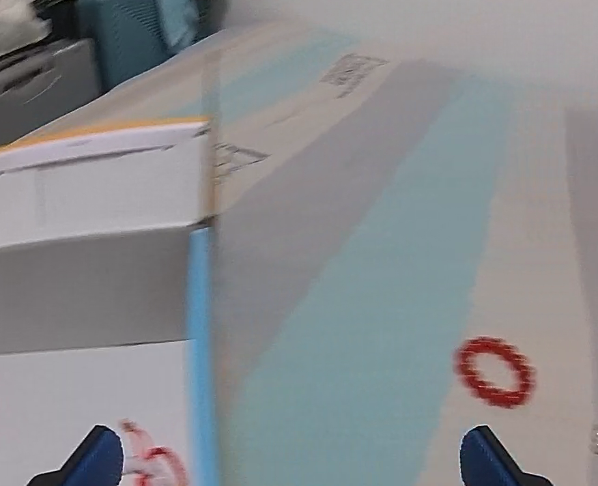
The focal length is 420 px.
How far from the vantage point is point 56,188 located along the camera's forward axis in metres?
0.458

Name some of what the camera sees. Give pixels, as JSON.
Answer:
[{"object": "red bead bracelet", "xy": [494, 375]}]

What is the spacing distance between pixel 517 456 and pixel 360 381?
0.475 ft

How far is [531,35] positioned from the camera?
91.4 cm

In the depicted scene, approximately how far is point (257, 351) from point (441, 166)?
457 mm

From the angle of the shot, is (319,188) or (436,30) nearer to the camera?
(319,188)

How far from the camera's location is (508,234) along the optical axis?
1.693 ft

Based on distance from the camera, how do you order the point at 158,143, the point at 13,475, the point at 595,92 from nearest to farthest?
the point at 13,475, the point at 158,143, the point at 595,92

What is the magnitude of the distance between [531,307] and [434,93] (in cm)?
65.8

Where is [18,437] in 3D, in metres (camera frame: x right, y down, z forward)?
(-0.229, 0.145, 0.256)

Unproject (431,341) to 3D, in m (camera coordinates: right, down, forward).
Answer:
(0.121, 0.086, 0.360)

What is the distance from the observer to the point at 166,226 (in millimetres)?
267

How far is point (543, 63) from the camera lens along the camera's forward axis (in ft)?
3.073

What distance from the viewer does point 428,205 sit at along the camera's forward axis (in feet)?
1.806

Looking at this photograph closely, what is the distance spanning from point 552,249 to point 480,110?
0.476 m

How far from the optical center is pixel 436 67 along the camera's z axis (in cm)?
102.9

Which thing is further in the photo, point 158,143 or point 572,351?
point 158,143

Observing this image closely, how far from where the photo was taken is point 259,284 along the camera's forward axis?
1.325 feet
